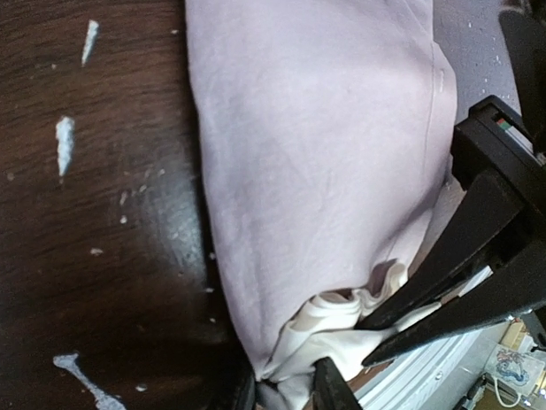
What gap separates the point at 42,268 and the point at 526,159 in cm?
14.0

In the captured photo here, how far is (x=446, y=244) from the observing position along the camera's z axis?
0.268 feet

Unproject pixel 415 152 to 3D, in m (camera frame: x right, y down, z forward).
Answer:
(0.053, -0.020, 0.102)

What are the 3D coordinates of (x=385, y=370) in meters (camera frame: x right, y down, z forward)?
(0.069, 0.101, 0.154)

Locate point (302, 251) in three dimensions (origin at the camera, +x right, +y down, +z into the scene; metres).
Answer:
(0.008, 0.013, 0.085)

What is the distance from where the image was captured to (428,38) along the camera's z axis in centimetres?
9.9

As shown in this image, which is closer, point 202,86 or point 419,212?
point 202,86

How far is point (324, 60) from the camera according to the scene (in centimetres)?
7.5

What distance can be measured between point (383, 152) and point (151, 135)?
0.236 ft

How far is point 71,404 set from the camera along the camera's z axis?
0.196ft

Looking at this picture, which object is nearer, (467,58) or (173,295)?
(173,295)

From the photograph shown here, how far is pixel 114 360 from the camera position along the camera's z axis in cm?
6.6

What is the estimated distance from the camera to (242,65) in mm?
65

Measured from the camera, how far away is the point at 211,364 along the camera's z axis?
84mm

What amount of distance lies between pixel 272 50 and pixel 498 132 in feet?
0.27

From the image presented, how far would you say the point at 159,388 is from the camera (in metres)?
0.07

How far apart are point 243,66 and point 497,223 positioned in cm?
8.4

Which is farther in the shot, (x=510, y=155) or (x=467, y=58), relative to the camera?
(x=467, y=58)

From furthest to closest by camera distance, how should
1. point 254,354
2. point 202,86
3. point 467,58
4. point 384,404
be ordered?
point 384,404 > point 467,58 > point 254,354 > point 202,86

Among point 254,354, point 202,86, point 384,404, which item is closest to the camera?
point 202,86

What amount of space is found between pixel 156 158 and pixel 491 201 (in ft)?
0.31

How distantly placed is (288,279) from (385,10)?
3.78 inches

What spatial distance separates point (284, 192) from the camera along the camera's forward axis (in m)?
0.08
